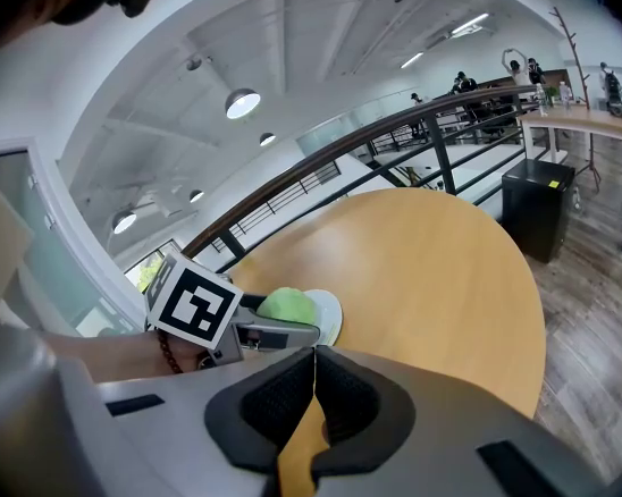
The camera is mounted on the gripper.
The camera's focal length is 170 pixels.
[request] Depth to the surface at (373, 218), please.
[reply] 45.4 centimeters
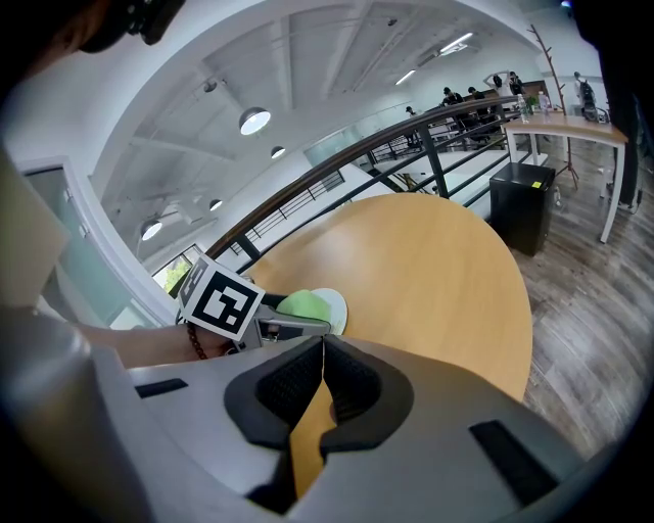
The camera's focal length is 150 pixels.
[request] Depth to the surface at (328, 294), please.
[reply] 30.4 centimeters
